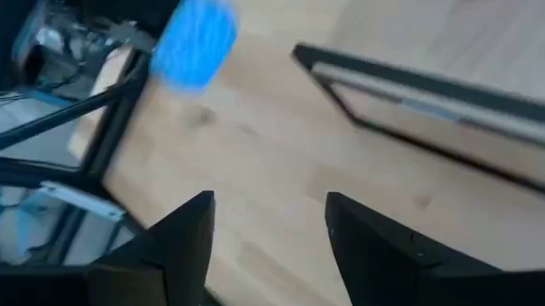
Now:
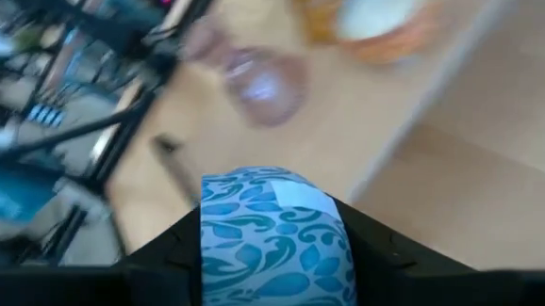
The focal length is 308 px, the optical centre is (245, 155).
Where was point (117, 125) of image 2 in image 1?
[102, 109]
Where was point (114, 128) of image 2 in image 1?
[102, 111]
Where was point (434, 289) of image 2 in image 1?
on the gripper
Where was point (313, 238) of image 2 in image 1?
moved
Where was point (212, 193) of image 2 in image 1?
moved
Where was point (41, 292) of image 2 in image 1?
on the gripper
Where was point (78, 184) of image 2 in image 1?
[71, 184]
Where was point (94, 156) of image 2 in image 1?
[79, 150]
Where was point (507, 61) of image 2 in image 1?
out of view
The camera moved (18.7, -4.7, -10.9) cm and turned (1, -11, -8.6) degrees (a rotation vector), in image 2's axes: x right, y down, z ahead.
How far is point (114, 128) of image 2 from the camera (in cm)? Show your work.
Same point in image 1: (102, 111)
Lens distortion: small
With the camera's turn undone = (102, 111) rotated by (-1, 11, 8.6) degrees = (176, 104)
Parallax in x = 176 − 114 = 62 px
Pixels from centre = 176 − 245 = -69 px
Depth = (focal length × move right − pixels from centre × move ahead) / parallax = (308 × 18.7 − (-69) × (-10.9)) / 62 = (5759.6 − 752.1) / 62 = 5007.5 / 62 = 80.8 cm
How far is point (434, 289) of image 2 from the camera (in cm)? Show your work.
Same point in image 1: it moves with the camera, so can't triangulate
Depth by eye ≈ 4.9 cm
